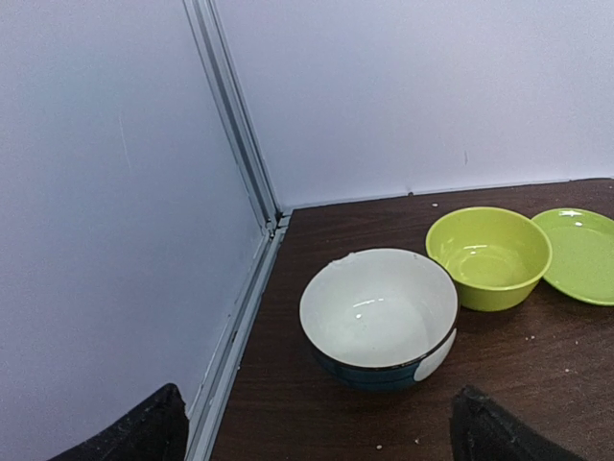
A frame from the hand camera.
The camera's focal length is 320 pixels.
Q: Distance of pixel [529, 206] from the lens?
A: 14.2 in
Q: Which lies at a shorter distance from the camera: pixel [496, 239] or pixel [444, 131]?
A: pixel [496, 239]
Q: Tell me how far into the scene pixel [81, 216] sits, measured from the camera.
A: 7.4 in
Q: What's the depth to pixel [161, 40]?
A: 11.3 in
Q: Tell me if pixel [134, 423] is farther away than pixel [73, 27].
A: no
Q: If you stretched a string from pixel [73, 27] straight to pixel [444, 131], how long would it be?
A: 17.6 in
